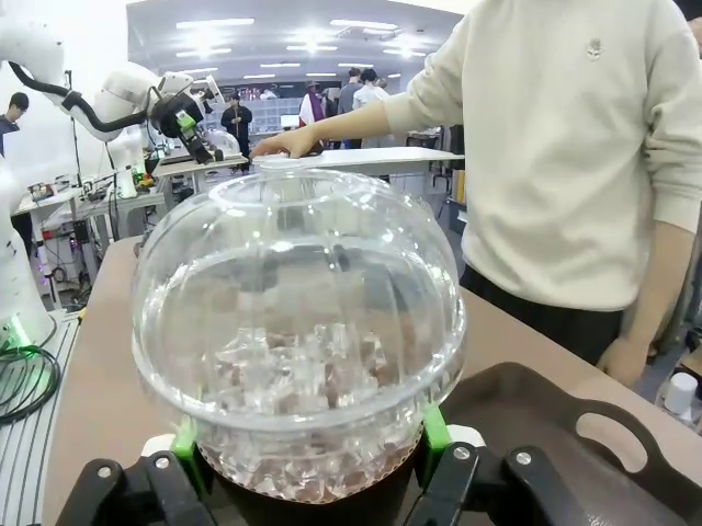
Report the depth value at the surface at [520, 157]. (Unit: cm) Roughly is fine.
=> Close to 53cm.
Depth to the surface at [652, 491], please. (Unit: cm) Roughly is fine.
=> That's 23cm.
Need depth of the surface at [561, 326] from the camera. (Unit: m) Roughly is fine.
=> Estimated at 0.57m.
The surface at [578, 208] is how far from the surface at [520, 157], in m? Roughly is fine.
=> My estimate is 0.11m.
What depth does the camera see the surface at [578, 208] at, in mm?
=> Somewhere near 491mm.
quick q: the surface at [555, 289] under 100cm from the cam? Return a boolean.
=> true
